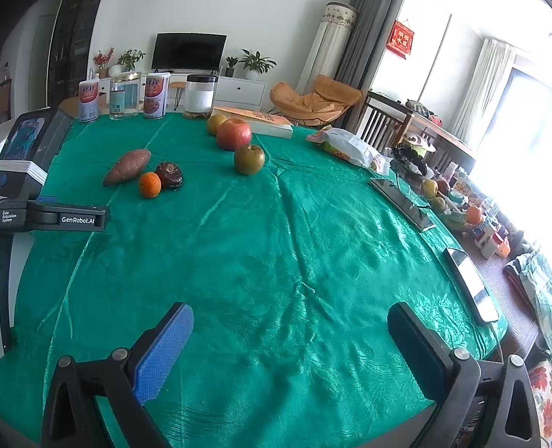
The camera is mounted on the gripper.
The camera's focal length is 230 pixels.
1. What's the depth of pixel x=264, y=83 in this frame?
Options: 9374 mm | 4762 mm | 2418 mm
2418 mm
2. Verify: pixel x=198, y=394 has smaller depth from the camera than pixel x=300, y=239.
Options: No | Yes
Yes
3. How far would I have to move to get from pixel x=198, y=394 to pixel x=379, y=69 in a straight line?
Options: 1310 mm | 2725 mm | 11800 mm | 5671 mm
2725 mm
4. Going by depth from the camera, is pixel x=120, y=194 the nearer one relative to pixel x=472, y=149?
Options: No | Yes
Yes
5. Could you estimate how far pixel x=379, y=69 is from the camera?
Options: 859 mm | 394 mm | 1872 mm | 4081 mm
1872 mm
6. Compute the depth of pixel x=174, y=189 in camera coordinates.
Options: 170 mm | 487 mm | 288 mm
288 mm
